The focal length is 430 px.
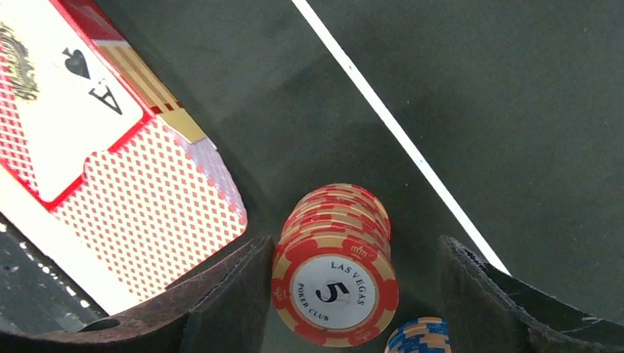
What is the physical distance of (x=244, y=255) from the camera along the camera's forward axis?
4.82 inches

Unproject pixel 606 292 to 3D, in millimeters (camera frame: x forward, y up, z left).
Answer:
(162, -48, -122)

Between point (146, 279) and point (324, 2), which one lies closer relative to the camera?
point (324, 2)

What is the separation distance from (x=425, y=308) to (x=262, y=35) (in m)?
0.130

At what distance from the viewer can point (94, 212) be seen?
17.5cm

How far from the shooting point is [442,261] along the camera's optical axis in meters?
0.135

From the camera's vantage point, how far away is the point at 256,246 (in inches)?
5.17

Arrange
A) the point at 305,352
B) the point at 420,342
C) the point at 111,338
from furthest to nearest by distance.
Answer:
the point at 305,352
the point at 420,342
the point at 111,338

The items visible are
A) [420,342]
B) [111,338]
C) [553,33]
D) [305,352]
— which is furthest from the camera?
[305,352]

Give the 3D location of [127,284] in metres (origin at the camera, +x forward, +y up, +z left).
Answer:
(0.183, -0.045, 0.076)

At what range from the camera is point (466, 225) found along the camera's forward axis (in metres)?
0.166

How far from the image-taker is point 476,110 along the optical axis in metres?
0.153

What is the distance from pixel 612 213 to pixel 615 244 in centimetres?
1.4

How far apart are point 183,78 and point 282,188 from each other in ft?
0.187

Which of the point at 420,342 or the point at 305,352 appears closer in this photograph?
the point at 420,342

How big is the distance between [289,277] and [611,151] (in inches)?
4.97

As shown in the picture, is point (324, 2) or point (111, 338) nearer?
point (111, 338)

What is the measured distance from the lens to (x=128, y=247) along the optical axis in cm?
17.7

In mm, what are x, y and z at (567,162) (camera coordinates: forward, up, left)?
(151, 5, -97)

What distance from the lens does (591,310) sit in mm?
165

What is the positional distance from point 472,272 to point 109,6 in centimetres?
16.1

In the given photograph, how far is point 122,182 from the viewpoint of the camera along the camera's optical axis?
0.552ft

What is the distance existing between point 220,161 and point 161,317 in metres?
0.098
